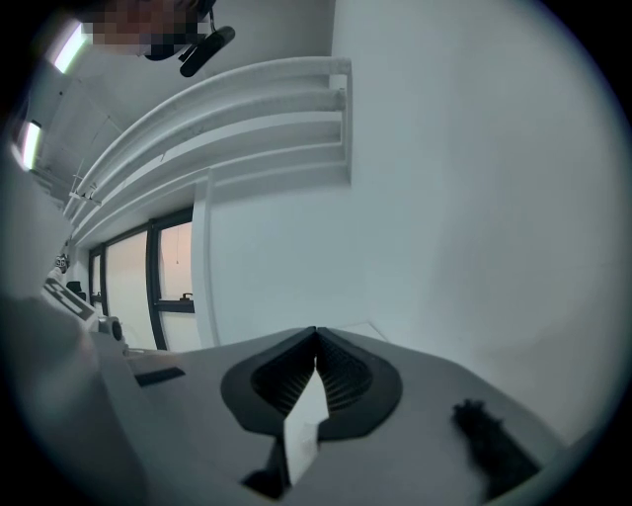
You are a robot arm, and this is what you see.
(1) If I drew a straight line from the spot at (185, 243) to the spot at (231, 185), how long would it be (centimetres)? Number only.
Solution: 73.3
(2) Could you estimate how far the spot at (217, 184) is from the camera (centimetres)? Number only.
Solution: 86.5
(3) Can you see whether the spot at (283, 125) or the spot at (185, 243) is farther from the camera?
Solution: spot at (185, 243)
(4) Is the distance from the camera to the spot at (359, 267) smaller than the distance from the camera to the spot at (392, 236)?
Solution: no
(5) When you look at this photo, can you tell me which of the two, the spot at (231, 185) or the spot at (368, 166), is positioned farther away from the camera that took it?
Solution: spot at (231, 185)
(6) Any idea how far the spot at (217, 184) is from the spot at (283, 125) (centimetres)? Number only.
Solution: 59.8
